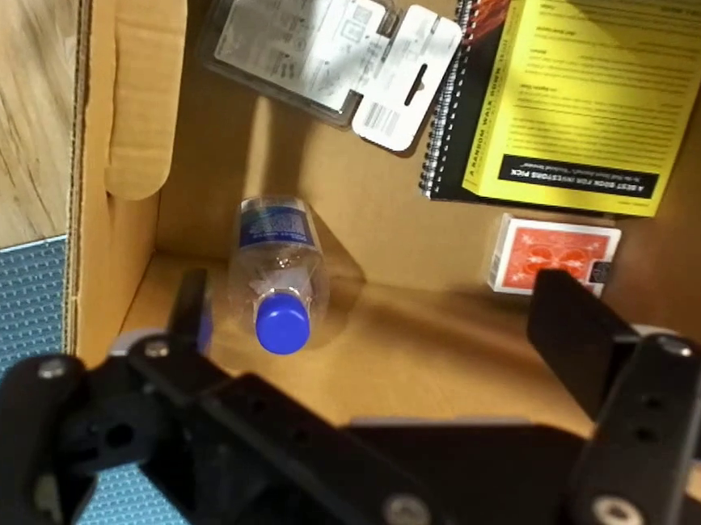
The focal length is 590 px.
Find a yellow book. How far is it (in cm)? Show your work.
Location: (599, 106)
Opposite edges: (494, 63), (688, 115)
Size in the image = sqrt((688 - 494)**2 + (115 - 63)**2) = 201 px
Real size ~ 14.6 cm
Distance = focal length * real size / size in the image = 590 * 14.6 / 201 = 42.9 cm
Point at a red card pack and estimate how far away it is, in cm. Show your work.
Location: (559, 255)
Opposite edges: (494, 253), (606, 265)
Size in the image = sqrt((606 - 494)**2 + (265 - 253)**2) = 113 px
Real size ~ 9.4 cm
Distance = focal length * real size / size in the image = 590 * 9.4 / 113 = 49.1 cm
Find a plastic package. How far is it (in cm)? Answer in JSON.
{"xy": [301, 31], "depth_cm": 42.7}
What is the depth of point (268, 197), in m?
0.472
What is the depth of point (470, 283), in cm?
51.9
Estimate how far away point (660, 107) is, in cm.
43.1
